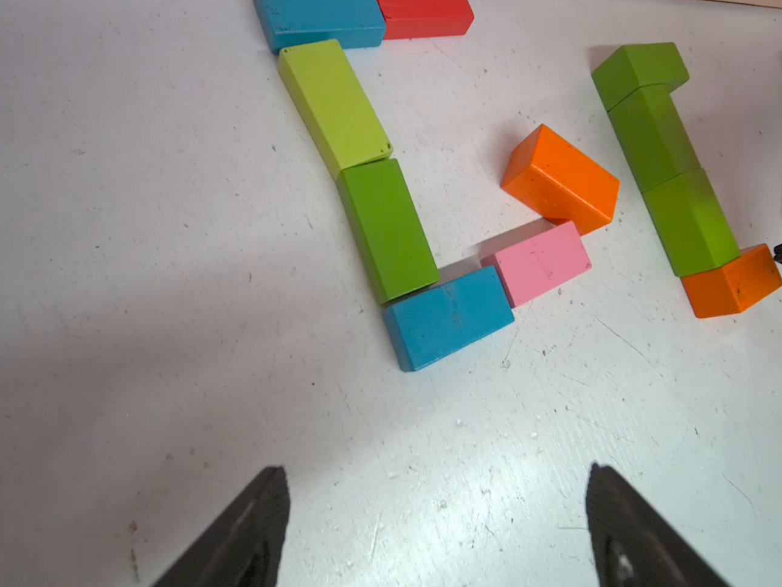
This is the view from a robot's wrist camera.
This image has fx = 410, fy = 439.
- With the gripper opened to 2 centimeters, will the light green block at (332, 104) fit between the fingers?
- no
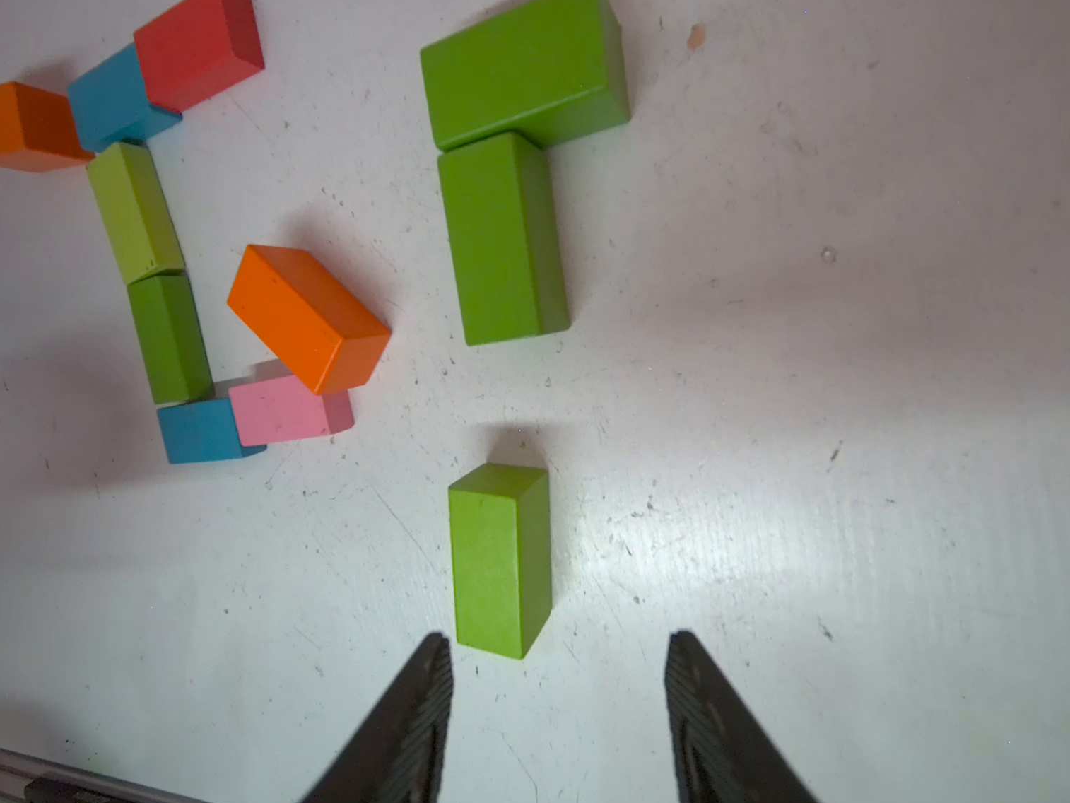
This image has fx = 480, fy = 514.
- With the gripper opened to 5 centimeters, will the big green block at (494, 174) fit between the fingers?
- yes
